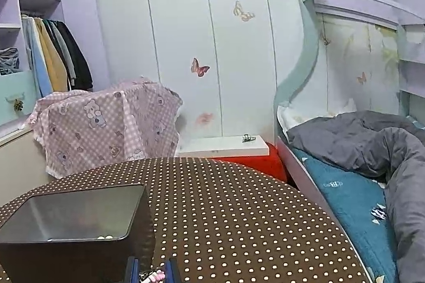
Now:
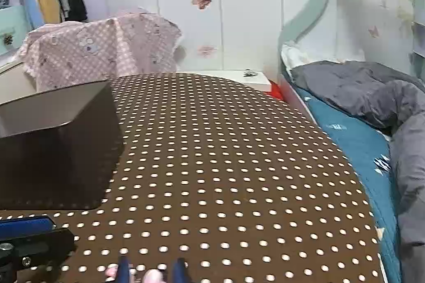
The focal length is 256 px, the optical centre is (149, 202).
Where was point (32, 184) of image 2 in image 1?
[84, 280]
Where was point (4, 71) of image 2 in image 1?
[15, 138]
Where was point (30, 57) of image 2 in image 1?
[39, 125]
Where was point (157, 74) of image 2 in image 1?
[165, 159]
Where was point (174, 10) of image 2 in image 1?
[174, 77]
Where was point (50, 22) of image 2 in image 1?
[58, 90]
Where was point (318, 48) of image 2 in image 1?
[311, 104]
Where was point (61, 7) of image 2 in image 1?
[68, 75]
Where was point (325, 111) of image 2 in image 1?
[322, 169]
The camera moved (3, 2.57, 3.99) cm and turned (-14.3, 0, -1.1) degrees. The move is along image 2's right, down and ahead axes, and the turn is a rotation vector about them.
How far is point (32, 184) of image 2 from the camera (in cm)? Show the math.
In image 1: (84, 280)
Lens distortion: too large to triangulate
Depth by eye ≈ 17.3 cm
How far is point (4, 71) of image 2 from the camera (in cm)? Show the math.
In image 1: (15, 138)
Lens distortion: too large to triangulate
Depth by eye ≈ 83.5 cm
